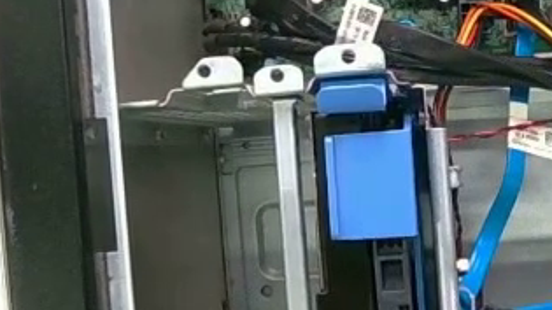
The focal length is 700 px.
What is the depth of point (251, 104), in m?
0.196
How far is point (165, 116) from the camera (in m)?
0.218
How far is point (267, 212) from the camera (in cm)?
32.9
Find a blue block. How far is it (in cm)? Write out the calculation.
Location: (370, 167)
Opposite edges: (367, 133), (375, 238)
Apparent size = √((375 − 367)² + (238 − 133)²) = 105 px
Real size ≈ 2.6 cm
Distance = focal length × real size / apparent size = 700 × 2.6 / 105 = 17.3 cm
